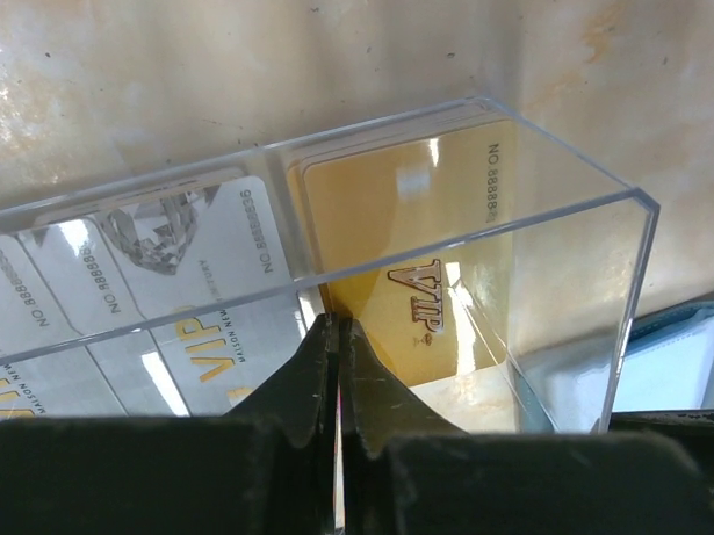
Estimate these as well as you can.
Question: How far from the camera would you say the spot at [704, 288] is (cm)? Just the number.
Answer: 19.8

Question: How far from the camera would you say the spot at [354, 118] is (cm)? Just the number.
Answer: 13.1

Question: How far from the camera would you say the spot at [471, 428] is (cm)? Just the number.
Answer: 21.9

